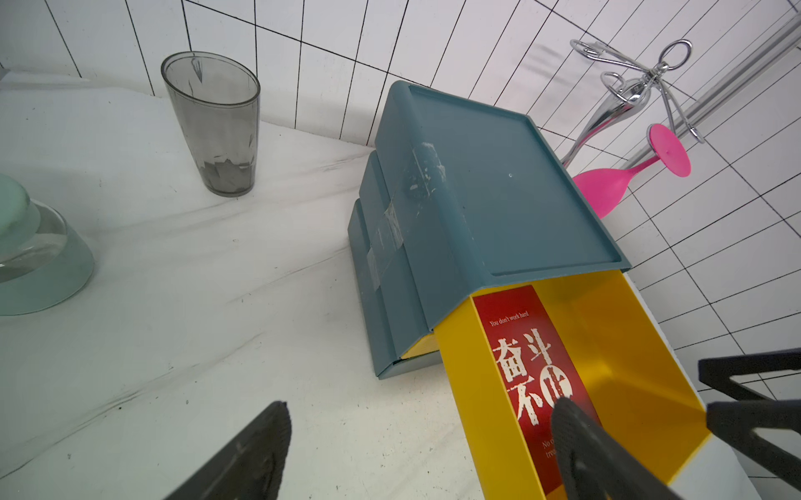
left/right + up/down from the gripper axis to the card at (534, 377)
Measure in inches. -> It's 3.9 inches right and 4.2 inches down in the gripper's frame.
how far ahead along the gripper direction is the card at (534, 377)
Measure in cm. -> 10.3 centimeters ahead.
